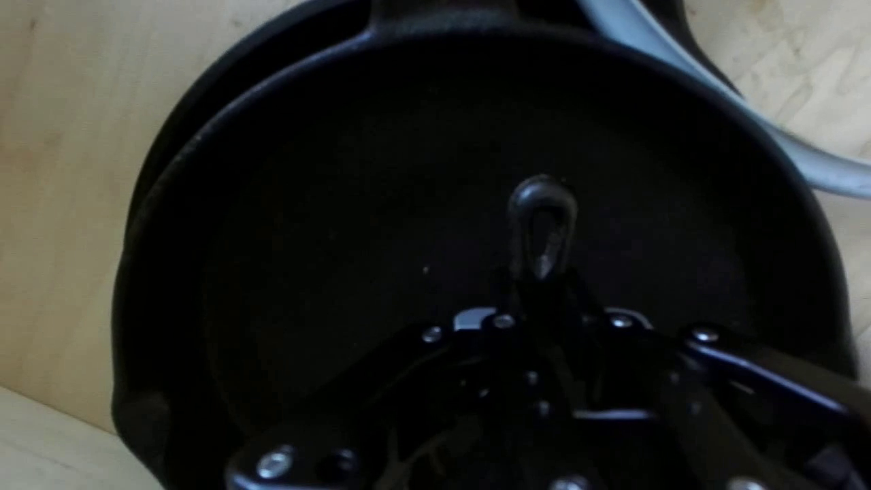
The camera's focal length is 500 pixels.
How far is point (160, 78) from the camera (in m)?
0.18
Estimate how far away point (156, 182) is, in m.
0.15
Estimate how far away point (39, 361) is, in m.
0.23
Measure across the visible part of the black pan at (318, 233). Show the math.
True span ≈ 21.1 cm
Edges: (118, 276), (785, 158)
Span in pixels = √((785 − 118)² + (276 − 158)²) = 677 px
